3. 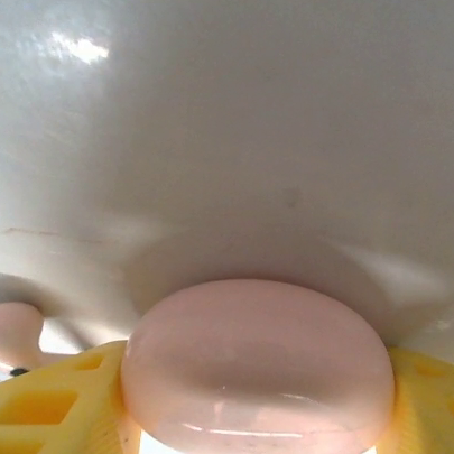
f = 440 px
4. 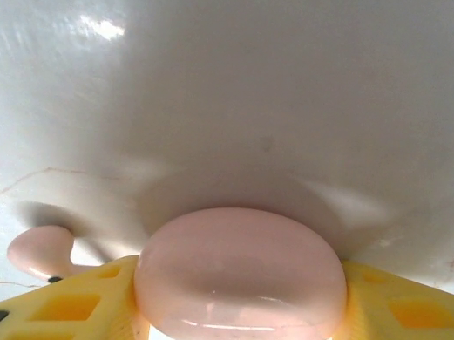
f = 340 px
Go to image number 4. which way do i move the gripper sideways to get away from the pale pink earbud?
right
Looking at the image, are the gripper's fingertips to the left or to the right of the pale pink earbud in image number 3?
right
